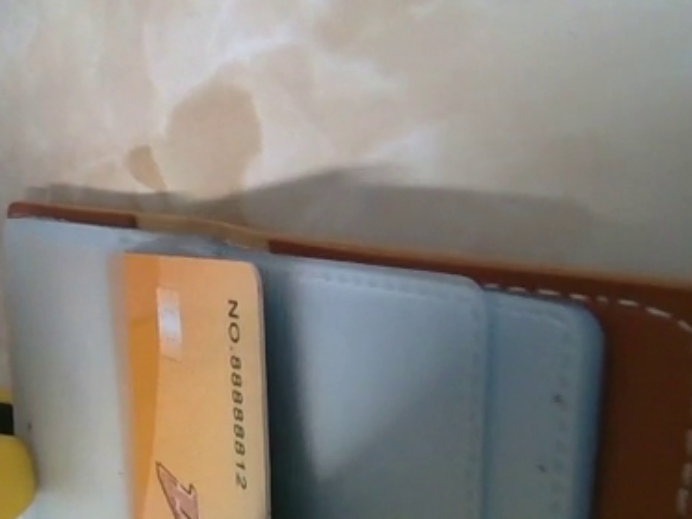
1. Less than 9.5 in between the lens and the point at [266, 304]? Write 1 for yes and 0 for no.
1
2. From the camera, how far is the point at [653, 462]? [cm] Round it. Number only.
7
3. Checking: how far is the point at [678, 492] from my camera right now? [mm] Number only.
70
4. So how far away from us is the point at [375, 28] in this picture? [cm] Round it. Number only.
9
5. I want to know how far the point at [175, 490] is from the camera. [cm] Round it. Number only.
11
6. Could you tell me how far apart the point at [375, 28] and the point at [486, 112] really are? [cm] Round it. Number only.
2
